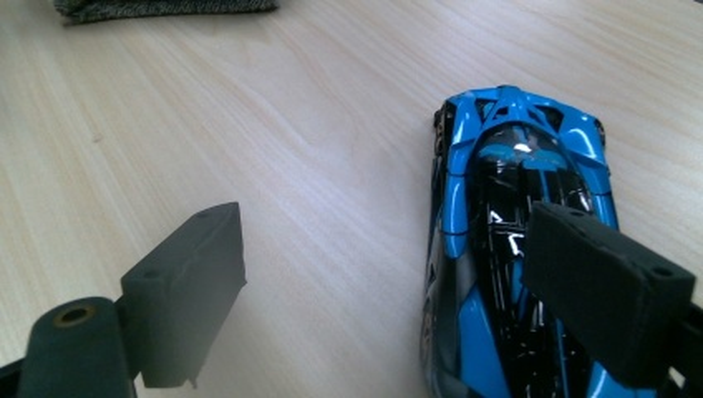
<question>Range to the point at 541,103?</question>
<answer>16.6 cm.</answer>
<question>Give the 3D distance separating the point at 552,148 and the point at 82,219.</question>
<answer>20.4 cm.</answer>
<question>Could you check if the point at 82,219 is closer to the camera than 8 cm?</question>
<answer>No.</answer>
<question>Which is further off, the point at 72,168 or the point at 146,65?</question>
<answer>The point at 146,65.</answer>
<question>Which object, the point at 664,329 or the point at 552,148, has more distance to the camera?</question>
<answer>The point at 552,148.</answer>
<question>distance camera the point at 524,27</question>
<answer>22.1 cm.</answer>
